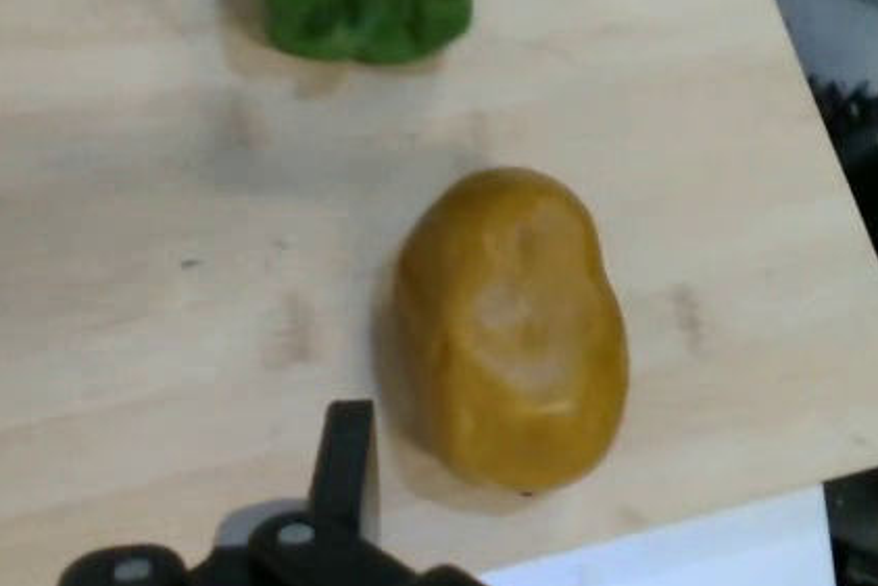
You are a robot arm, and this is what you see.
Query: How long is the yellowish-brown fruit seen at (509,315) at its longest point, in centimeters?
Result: Approximately 9.1cm.
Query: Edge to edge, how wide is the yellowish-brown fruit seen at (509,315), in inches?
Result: Approximately 2.4in.
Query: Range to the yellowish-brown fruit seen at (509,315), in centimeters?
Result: Approximately 34.3cm.
